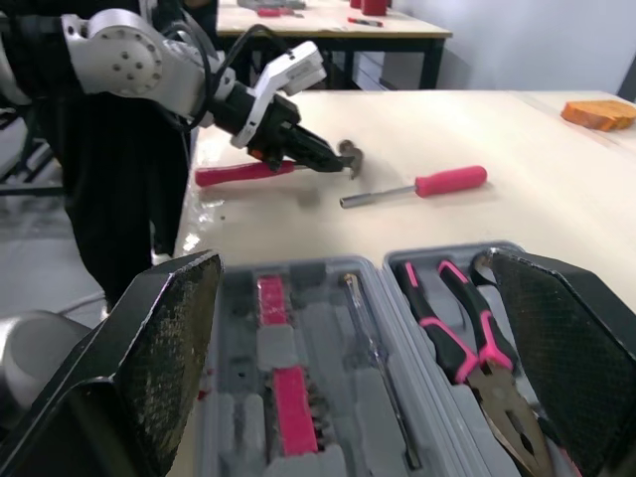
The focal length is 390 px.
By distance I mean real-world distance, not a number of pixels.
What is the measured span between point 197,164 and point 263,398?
1.082ft

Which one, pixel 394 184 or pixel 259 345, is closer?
pixel 259 345

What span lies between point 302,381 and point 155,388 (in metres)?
0.160

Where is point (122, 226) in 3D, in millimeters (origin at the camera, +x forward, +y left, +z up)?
(938, 471, 28)

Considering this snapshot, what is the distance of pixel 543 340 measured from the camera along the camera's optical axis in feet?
0.254

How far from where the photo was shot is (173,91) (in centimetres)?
34.2

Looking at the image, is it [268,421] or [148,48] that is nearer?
[268,421]

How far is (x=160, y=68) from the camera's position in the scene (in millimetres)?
320

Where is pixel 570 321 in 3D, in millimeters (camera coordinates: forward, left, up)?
(68, -45, -15)

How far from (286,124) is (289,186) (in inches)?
2.58

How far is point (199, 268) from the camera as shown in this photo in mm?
86

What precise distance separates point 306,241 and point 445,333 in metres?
0.145

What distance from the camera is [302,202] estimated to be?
389 mm

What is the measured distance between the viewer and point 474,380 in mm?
214

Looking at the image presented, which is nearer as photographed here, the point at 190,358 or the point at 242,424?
the point at 190,358

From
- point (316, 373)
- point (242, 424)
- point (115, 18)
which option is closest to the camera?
point (242, 424)

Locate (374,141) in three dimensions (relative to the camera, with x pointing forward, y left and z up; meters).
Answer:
(0.510, -0.073, 0.125)

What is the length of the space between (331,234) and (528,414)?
200mm

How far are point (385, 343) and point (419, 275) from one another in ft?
0.226

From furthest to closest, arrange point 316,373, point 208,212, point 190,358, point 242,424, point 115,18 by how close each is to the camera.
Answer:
point 208,212 → point 115,18 → point 316,373 → point 242,424 → point 190,358

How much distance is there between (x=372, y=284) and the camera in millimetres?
271

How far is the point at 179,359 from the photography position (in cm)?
7.2

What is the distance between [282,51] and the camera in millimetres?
369
